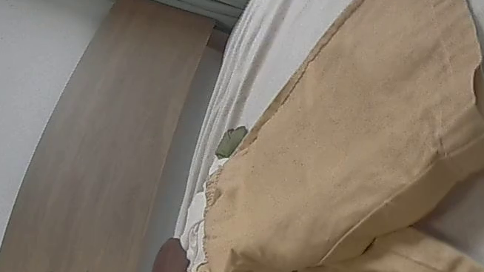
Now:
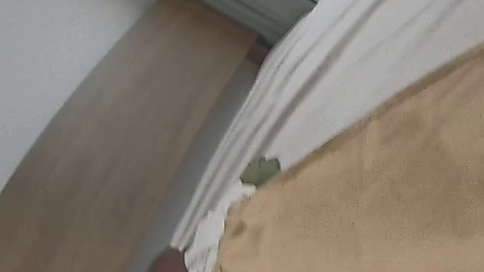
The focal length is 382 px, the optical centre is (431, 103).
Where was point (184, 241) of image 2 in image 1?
[180, 227]
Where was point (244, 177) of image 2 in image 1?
[219, 151]
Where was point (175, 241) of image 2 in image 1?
[176, 232]
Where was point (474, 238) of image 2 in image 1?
[380, 131]
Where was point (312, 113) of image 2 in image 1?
[268, 76]
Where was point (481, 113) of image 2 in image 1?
[386, 26]
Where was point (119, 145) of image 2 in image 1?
[105, 156]
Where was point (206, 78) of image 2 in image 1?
[175, 73]
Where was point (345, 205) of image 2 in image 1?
[295, 144]
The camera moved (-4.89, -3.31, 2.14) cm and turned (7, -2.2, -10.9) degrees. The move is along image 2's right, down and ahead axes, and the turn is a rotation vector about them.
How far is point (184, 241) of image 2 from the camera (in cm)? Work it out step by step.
Match in image 1: (180, 227)
Lens distortion: too large to triangulate
Estimated depth ≈ 80.5 cm
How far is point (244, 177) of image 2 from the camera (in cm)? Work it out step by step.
Match in image 1: (219, 151)
Lens distortion: too large to triangulate
Estimated depth ≈ 55.9 cm
